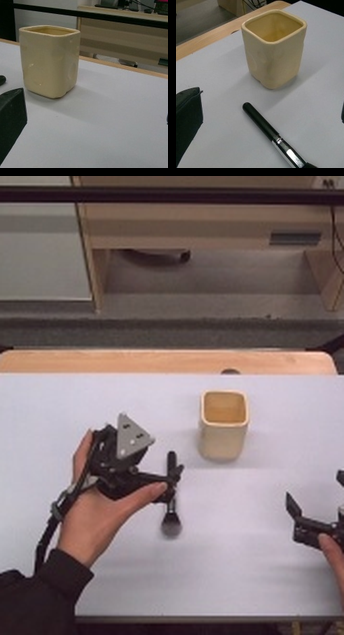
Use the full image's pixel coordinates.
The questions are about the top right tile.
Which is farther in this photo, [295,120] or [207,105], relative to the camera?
[207,105]

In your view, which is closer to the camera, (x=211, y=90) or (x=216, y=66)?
(x=211, y=90)

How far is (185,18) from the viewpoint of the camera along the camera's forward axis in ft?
5.607

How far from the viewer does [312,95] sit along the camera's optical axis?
10.75 inches

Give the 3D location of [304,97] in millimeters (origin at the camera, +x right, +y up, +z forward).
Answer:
(78, -24, 271)

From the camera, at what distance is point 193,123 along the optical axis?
82 mm

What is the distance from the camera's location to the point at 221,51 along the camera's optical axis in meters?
0.368

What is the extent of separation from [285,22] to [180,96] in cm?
22.8

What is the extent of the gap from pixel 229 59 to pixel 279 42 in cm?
17.5

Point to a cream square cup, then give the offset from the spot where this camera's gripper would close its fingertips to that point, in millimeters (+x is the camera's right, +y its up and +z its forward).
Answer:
(274, 49), offset (14, 53, 93)

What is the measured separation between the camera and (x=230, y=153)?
8.57 inches

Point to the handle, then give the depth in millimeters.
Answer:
(261,122), 231 millimeters

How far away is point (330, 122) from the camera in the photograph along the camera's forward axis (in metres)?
0.240

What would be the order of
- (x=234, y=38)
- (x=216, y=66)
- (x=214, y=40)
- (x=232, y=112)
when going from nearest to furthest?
1. (x=232, y=112)
2. (x=216, y=66)
3. (x=234, y=38)
4. (x=214, y=40)

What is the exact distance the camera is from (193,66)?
0.339 m

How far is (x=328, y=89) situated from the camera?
279mm

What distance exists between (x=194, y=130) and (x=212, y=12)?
196.9 centimetres

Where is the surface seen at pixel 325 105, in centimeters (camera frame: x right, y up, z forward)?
(11.0, -3.6, 26.0)

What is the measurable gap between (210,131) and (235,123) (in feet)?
0.134
